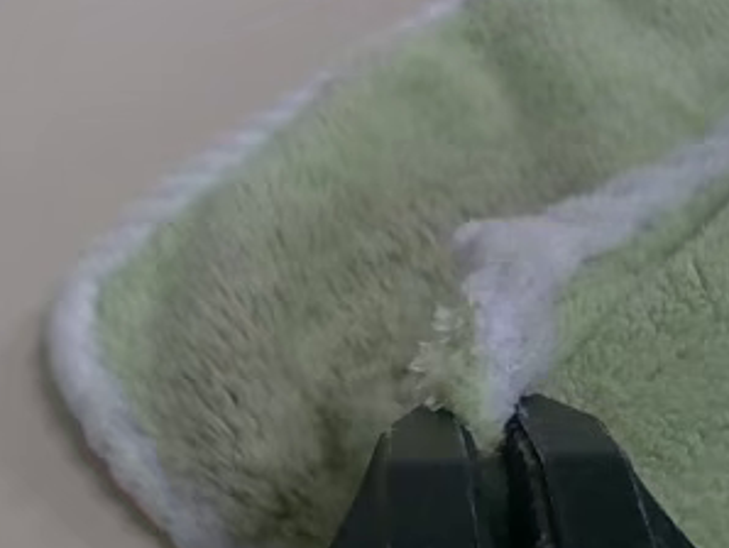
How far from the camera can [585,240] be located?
120 mm

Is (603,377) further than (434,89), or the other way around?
(434,89)

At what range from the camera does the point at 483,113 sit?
0.513 ft

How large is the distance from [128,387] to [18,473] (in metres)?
0.021

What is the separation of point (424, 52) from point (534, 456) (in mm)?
113

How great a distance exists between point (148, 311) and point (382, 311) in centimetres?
3.9

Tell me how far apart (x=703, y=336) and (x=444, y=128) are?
0.061 m

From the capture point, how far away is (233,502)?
0.120 meters

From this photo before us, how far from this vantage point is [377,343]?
0.119 m

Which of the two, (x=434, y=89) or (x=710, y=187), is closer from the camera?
(x=710, y=187)

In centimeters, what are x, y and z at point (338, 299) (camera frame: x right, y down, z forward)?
(-0.3, 0.4, 12.8)

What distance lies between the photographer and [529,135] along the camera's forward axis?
0.483 feet

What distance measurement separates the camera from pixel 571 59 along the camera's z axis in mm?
161

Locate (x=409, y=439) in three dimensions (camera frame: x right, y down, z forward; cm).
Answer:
(0.4, 1.4, 8.1)

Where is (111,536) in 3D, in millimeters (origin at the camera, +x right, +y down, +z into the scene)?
(-33, 35, 126)

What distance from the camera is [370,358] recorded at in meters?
0.118

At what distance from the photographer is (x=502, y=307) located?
95mm

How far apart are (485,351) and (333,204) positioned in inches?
2.36

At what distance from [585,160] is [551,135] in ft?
0.035

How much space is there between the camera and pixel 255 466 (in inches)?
4.73
